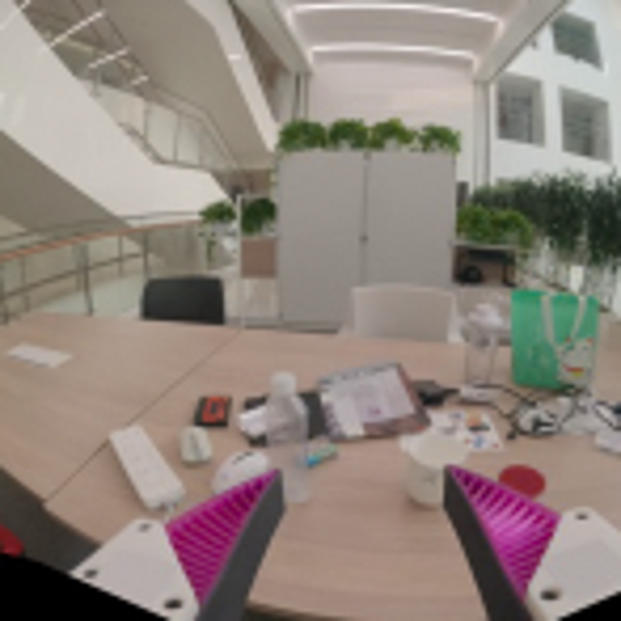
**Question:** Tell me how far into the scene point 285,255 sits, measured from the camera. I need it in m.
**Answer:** ~3.33 meters

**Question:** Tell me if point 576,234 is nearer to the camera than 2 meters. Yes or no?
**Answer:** no

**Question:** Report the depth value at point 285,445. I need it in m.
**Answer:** ~0.51 meters

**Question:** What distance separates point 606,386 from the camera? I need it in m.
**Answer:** ~0.80 meters

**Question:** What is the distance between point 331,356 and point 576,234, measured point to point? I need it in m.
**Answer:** ~3.46 meters

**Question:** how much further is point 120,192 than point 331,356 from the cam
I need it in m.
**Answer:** ~2.56 meters

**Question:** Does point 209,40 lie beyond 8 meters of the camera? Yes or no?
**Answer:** no

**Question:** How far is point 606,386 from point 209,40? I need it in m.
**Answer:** ~5.48 meters

